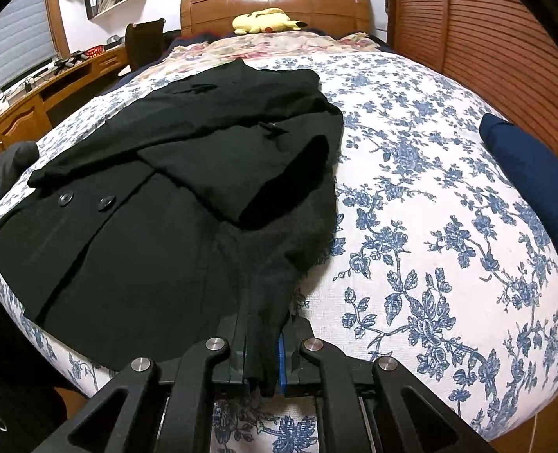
how much farther is the point at (258, 50) compared to the point at (340, 368)
Measure in inches. A rough figure will do.
36 inches
how much farther is the point at (102, 72) compared to the point at (189, 339)
Measure in inches. A rough figure will do.
39 inches
how much farther is the point at (223, 206) compared to the point at (107, 327)
Measure in inches. A rough figure will do.
2 inches
Length of the straight line joining the point at (258, 50) and the point at (223, 206)? Measure in inches. A rough figure will do.
47 inches
